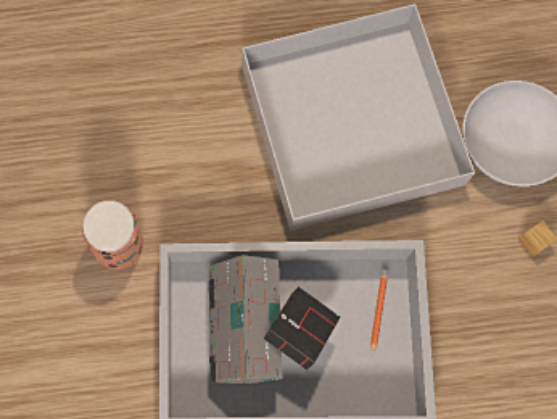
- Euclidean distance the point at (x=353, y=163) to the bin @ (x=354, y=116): 0.08m.
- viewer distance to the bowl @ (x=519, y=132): 1.54m.
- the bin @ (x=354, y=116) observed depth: 1.53m.
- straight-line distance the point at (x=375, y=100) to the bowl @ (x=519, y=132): 0.23m.
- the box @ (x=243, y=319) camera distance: 1.33m.
